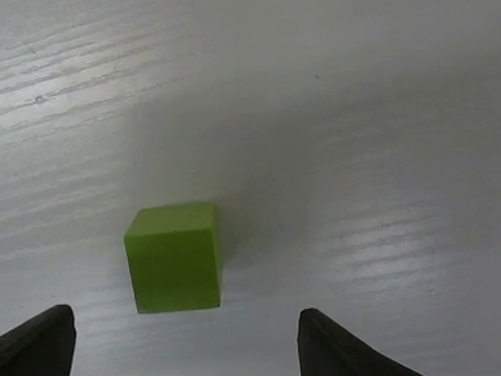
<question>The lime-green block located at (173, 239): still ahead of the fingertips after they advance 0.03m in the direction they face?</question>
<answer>Nope</answer>
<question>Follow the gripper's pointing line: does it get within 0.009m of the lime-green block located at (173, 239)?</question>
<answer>Nope</answer>
